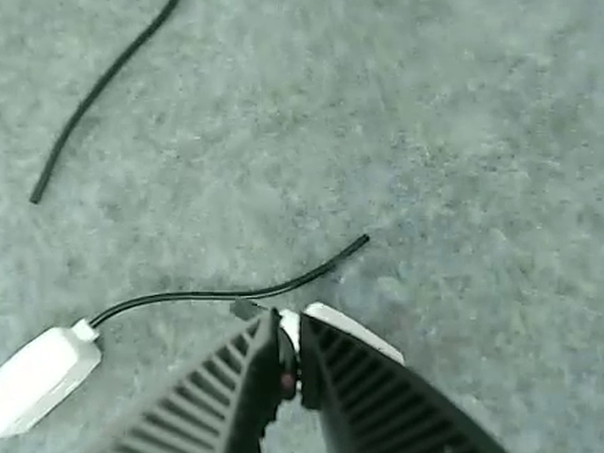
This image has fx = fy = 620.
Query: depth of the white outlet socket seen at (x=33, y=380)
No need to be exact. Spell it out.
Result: ten inches
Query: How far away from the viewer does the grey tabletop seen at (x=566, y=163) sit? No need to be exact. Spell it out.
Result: ten inches
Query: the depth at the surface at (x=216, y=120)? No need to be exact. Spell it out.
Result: twelve inches
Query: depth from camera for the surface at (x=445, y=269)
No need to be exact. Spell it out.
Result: eleven inches
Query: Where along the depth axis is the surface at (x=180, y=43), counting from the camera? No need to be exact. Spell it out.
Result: twelve inches
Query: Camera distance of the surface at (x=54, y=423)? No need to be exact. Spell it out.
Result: eleven inches
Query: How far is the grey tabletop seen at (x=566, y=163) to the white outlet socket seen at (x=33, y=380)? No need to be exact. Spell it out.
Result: ten inches
